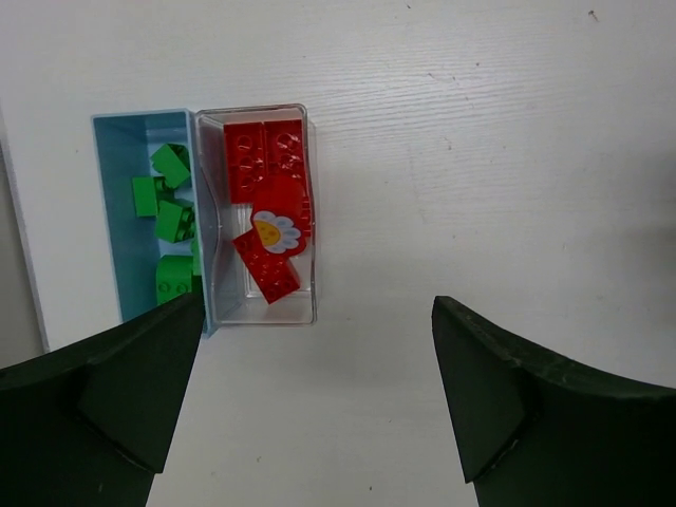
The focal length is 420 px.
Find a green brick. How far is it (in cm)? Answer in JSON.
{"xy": [170, 158], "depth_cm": 33.0}
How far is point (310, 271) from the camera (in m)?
0.370
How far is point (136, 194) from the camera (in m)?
0.338
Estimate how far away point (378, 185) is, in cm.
35.1
